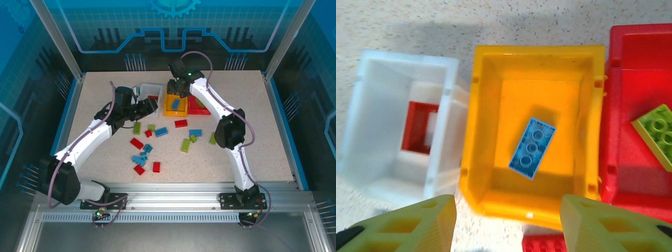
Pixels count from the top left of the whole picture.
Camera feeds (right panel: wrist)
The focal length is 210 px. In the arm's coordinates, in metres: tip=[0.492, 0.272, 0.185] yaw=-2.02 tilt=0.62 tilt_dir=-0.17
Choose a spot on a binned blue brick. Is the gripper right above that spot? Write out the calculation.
Binned blue brick: pixel (533, 148)
Going straight down, the gripper lands at: (532, 175)
Gap right in the image ≈ 0.001 m
Gap up in the image ≈ 0.030 m
Image right, in the arm's axes = (cos(yaw), sin(yaw)) = (cos(-2.02), sin(-2.02)) = (-0.434, -0.901)
Image up, in the arm's axes = (-sin(yaw), cos(yaw)) = (0.901, -0.434)
Move = gap right × image right + gap up × image up = 0.001 × (-0.434, -0.901) + 0.030 × (0.901, -0.434) = (0.027, -0.014) m
Goal = tip + move = (0.492, 0.272) + (0.027, -0.014) = (0.519, 0.258) m
Length of the move = √(0.027² + (-0.014)²) = 0.030 m
Lined up (within 0.02 m)? 0.030 ≥ 0.02, so no
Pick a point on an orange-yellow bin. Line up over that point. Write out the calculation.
Orange-yellow bin: pixel (480, 157)
Going straight down, the gripper lands at: (532, 175)
Gap right in the image ≈ -0.052 m
Gap up in the image ≈ 0.020 m
Image right, in the arm's axes = (cos(yaw), sin(yaw)) = (cos(-2.02), sin(-2.02)) = (-0.434, -0.901)
Image up, in the arm's axes = (-sin(yaw), cos(yaw)) = (0.901, -0.434)
Move = gap right × image right + gap up × image up = -0.052 × (-0.434, -0.901) + 0.020 × (0.901, -0.434) = (0.041, 0.038) m
Goal = tip + move = (0.492, 0.272) + (0.041, 0.038) = (0.533, 0.310) m
Length of the move = √(0.041² + 0.038²) = 0.056 m
Already lined up (within 0.02 m)? 0.056 ≥ 0.02, so no
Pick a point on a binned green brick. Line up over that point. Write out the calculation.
Binned green brick: pixel (657, 134)
Going straight down, the gripper lands at: (532, 175)
Gap right in the image ≈ 0.129 m
Gap up in the image ≈ 0.042 m
Image right, in the arm's axes = (cos(yaw), sin(yaw)) = (cos(-2.02), sin(-2.02)) = (-0.434, -0.901)
Image up, in the arm's axes = (-sin(yaw), cos(yaw)) = (0.901, -0.434)
Move = gap right × image right + gap up × image up = 0.129 × (-0.434, -0.901) + 0.042 × (0.901, -0.434) = (-0.018, -0.134) m
Goal = tip + move = (0.492, 0.272) + (-0.018, -0.134) = (0.474, 0.138) m
Length of the move = √((-0.018)² + (-0.134)²) = 0.135 m
Already lined up (within 0.02 m)? 0.135 ≥ 0.02, so no
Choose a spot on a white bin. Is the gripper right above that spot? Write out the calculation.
White bin: pixel (367, 131)
Going straight down, the gripper lands at: (532, 175)
Gap right in the image ≈ -0.191 m
Gap up in the image ≈ 0.052 m
Image right, in the arm's axes = (cos(yaw), sin(yaw)) = (cos(-2.02), sin(-2.02)) = (-0.434, -0.901)
Image up, in the arm's axes = (-sin(yaw), cos(yaw)) = (0.901, -0.434)
Move = gap right × image right + gap up × image up = -0.191 × (-0.434, -0.901) + 0.052 × (0.901, -0.434) = (0.130, 0.150) m
Goal = tip + move = (0.492, 0.272) + (0.130, 0.150) = (0.622, 0.422) m
Length of the move = √(0.130² + 0.150²) = 0.198 m
Lined up (within 0.02 m)? 0.198 ≥ 0.02, so no
